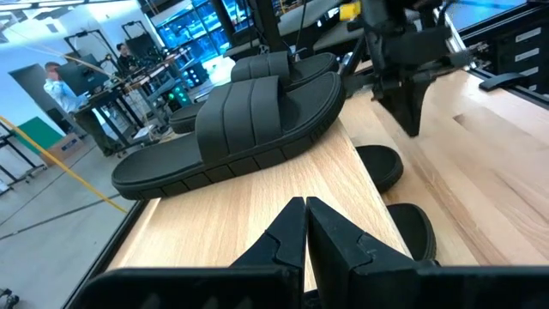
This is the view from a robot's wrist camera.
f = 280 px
pixel [344, 35] further than 2000 mm from cam
Write 1 for yes and 0 for no. 0
Give me the depth of pixel [318, 85]. Measure in millimeters. About 274 mm
distance from pixel [109, 266] to pixel [90, 229] in millimeters? About 2502 mm
Check which of pixel [520, 67] and pixel [477, 194] is farther from the camera. Pixel [520, 67]
